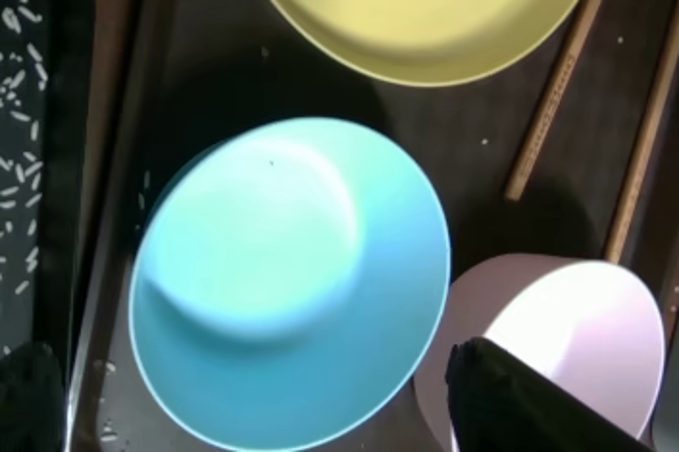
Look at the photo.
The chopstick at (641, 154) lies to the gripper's right.
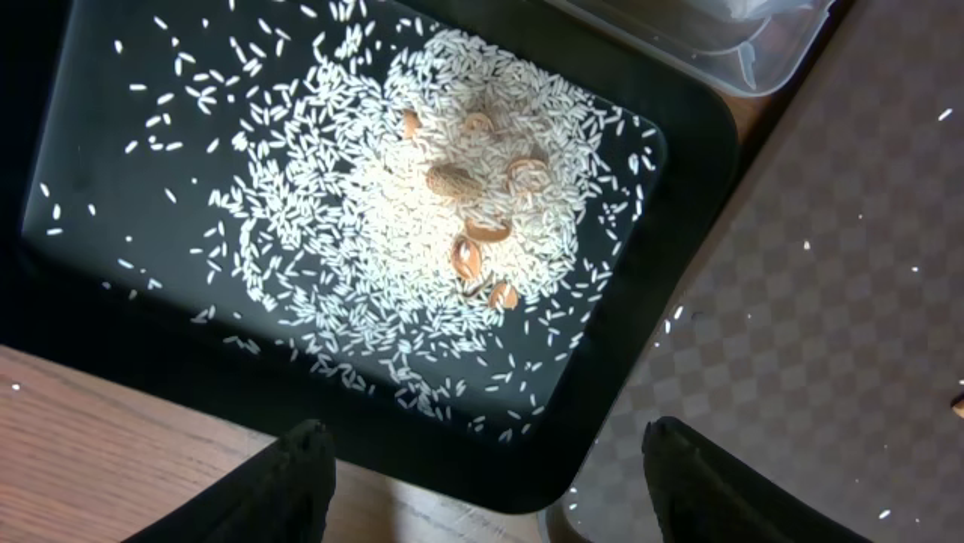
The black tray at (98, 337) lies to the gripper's left.
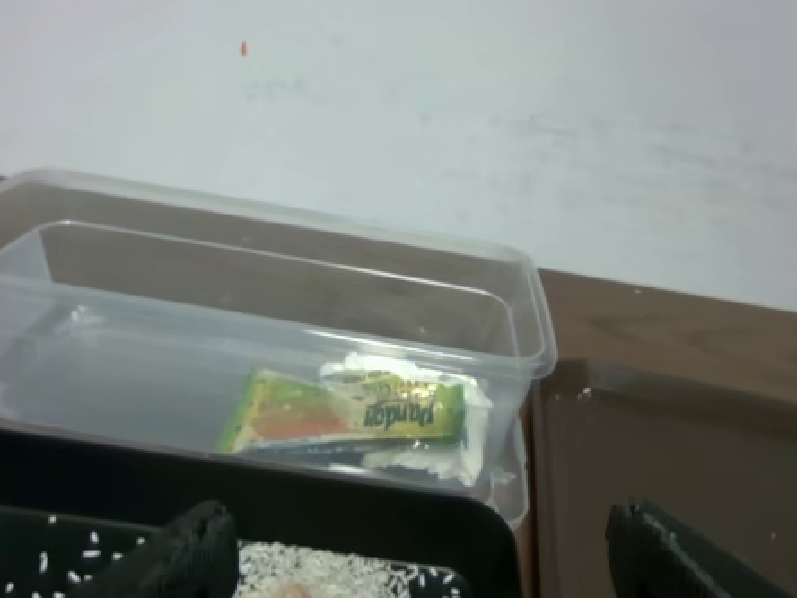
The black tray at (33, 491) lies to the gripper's left.
